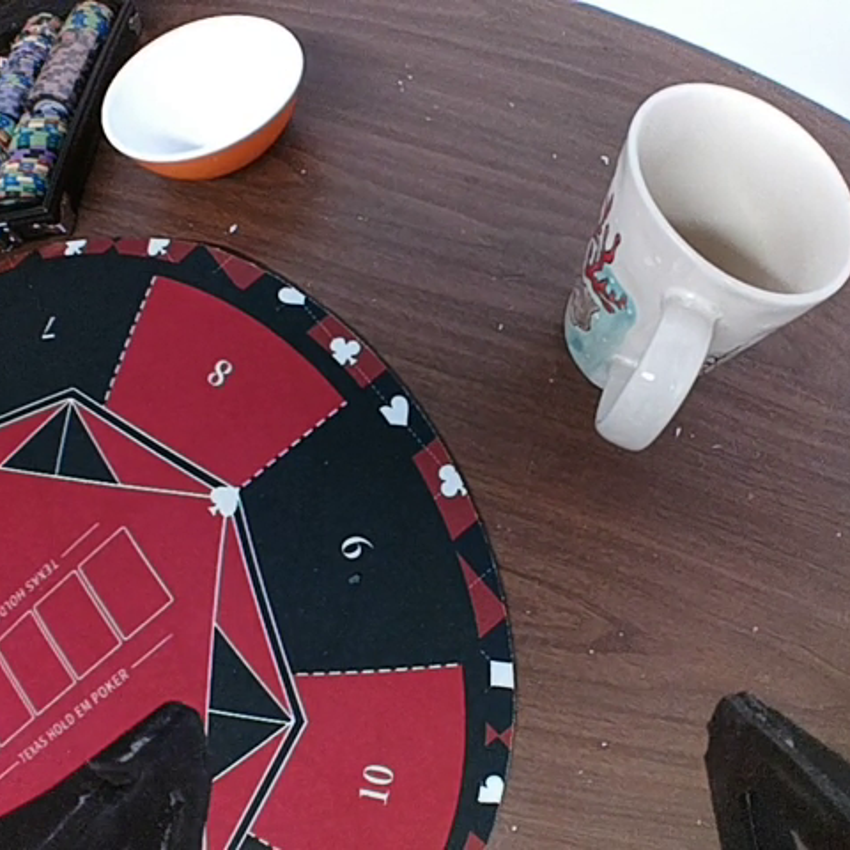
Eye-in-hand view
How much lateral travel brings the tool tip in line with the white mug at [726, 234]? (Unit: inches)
5.0 inches to the right

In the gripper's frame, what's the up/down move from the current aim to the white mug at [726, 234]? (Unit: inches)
2.6 inches up

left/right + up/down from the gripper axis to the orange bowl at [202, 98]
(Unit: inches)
6.0 inches to the left, then 5.7 inches up

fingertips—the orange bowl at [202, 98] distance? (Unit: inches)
roughly 14.4 inches

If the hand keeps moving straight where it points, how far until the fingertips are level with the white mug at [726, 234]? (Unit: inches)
roughly 7.8 inches

